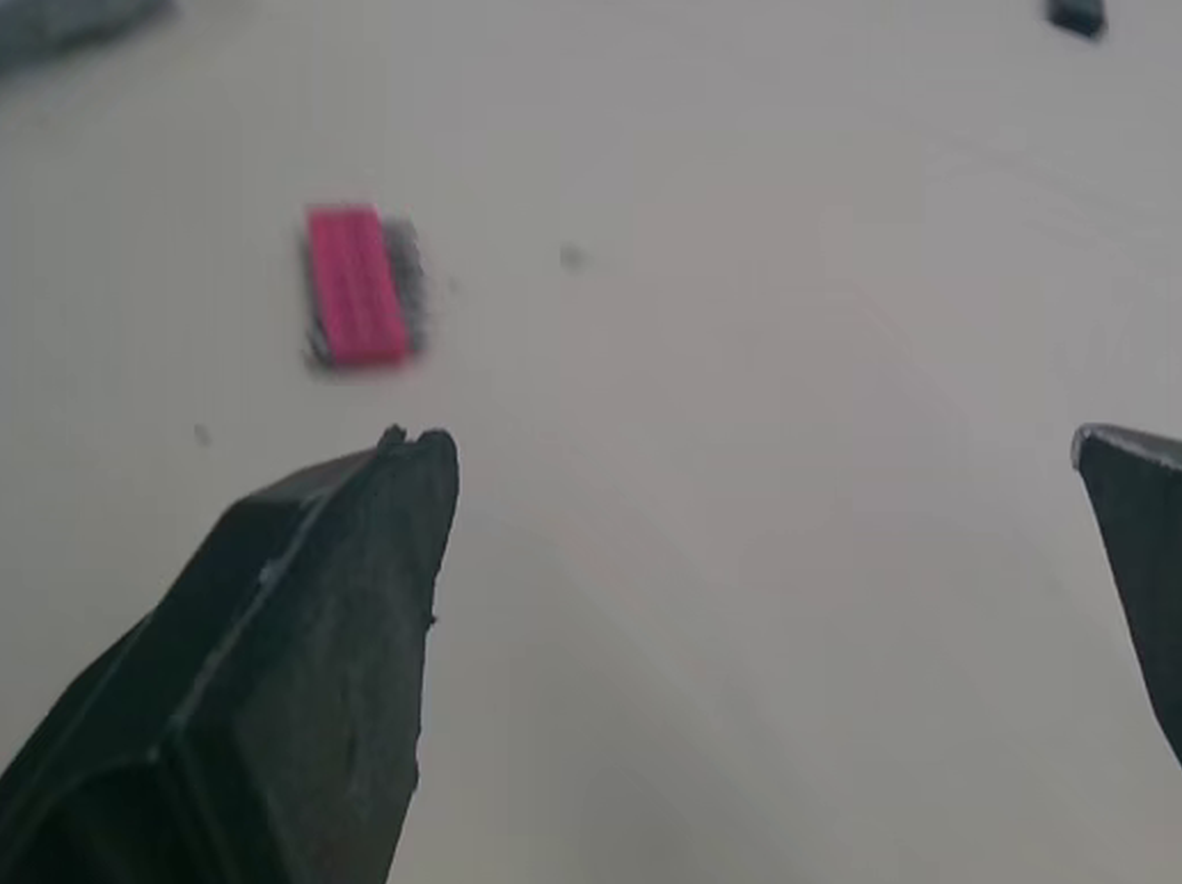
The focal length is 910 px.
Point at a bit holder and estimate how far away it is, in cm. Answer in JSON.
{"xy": [355, 288], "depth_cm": 22.4}
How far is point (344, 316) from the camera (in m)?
0.217
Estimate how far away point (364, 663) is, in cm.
7.2
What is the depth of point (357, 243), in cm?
23.4
